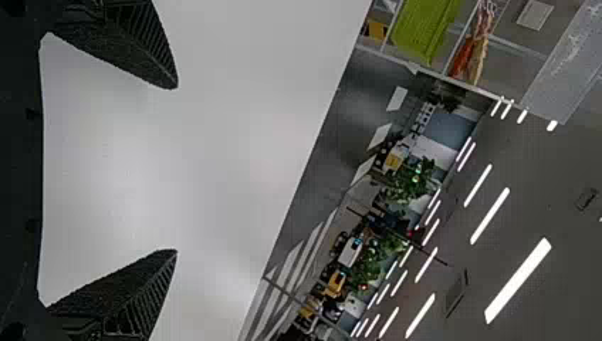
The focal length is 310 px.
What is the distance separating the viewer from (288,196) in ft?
2.034

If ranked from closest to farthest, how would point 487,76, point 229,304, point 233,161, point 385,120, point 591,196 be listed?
point 233,161, point 229,304, point 487,76, point 591,196, point 385,120

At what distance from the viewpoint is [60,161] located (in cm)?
19.3

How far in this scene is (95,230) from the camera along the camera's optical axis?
0.797 feet

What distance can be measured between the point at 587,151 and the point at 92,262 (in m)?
5.023

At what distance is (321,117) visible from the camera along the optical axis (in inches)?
22.29

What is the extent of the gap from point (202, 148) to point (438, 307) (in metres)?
6.220

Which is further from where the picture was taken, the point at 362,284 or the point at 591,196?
the point at 362,284

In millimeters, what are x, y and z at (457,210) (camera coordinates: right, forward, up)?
(3951, 7721, -1054)

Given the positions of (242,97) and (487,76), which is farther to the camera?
(487,76)

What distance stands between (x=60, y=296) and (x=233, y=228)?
0.793 ft

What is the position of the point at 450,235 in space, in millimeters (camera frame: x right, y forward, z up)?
(3475, 7113, -1533)

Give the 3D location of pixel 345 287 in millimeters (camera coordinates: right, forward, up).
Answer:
(1233, 8515, -3289)

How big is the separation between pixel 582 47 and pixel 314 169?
2763 millimetres

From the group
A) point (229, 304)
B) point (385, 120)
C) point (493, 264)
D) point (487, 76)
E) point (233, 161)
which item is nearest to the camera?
point (233, 161)

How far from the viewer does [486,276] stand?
441.3 cm

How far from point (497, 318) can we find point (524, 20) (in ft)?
11.184

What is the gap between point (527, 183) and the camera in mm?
4774

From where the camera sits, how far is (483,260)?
4771 millimetres

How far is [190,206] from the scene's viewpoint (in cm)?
34.1

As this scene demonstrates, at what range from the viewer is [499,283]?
3.986m

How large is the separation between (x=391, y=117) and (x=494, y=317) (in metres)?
4.489

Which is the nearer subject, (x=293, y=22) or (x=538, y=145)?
(x=293, y=22)
